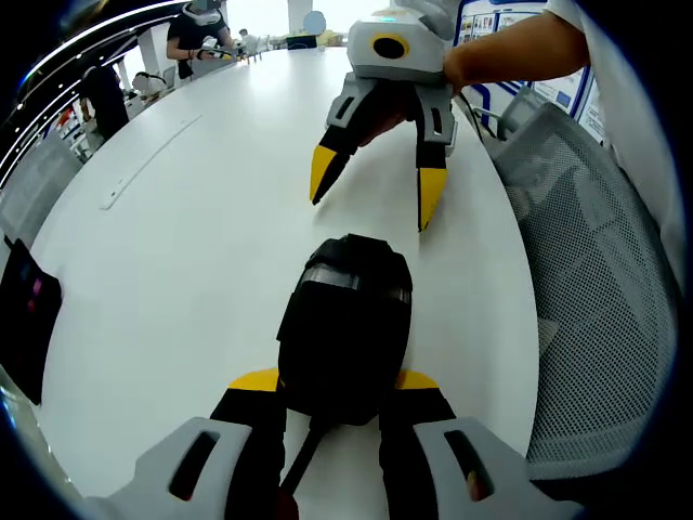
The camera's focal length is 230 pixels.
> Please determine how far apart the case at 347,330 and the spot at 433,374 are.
The segment joining the case at 347,330 and the spot at 433,374 has a length of 118 millimeters.
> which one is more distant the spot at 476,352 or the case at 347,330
Measured from the camera, the farther of the spot at 476,352 and the case at 347,330 is the spot at 476,352.
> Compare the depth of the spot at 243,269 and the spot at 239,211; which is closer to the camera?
Weighing the spot at 243,269 against the spot at 239,211 for camera distance, the nearer is the spot at 243,269.
